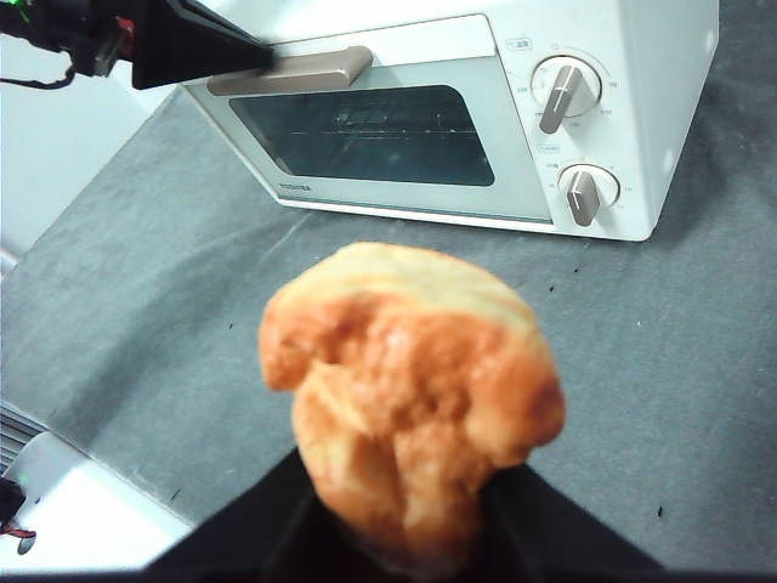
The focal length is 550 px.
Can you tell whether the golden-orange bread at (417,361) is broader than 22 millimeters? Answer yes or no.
Yes.
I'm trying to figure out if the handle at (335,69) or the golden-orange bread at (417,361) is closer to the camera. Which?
golden-orange bread
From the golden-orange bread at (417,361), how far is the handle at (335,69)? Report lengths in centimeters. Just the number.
28.5
